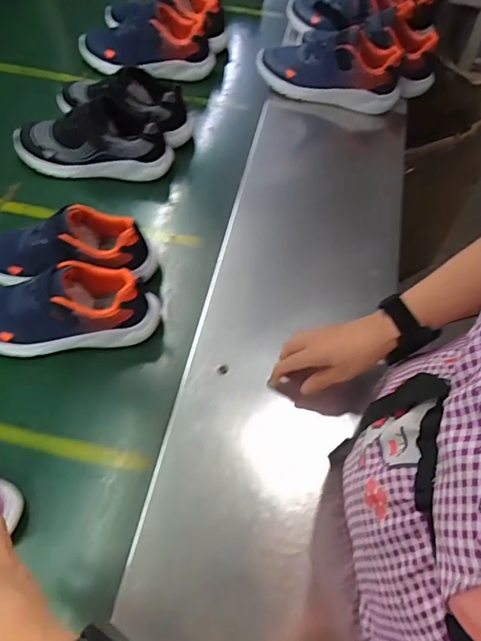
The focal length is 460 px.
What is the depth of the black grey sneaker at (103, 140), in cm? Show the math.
Edge pixels: (13, 144), (174, 151)
Real size parallel to the image plane ≈ 27.2 cm
Apparent size = sqrt((174 - 13)^2 + (151 - 144)^2) = 161 px
Depth = focal length * real size / apparent size = 460 * 27.2 / 161 = 77.7 cm
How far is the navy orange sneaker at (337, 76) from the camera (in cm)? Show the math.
Edge pixels: (256, 67), (400, 71)
Real size parallel to the image plane ≈ 26.6 cm
Apparent size = sqrt((400 - 256)^2 + (71 - 67)^2) = 144 px
Depth = focal length * real size / apparent size = 460 * 26.6 / 144 = 85.0 cm
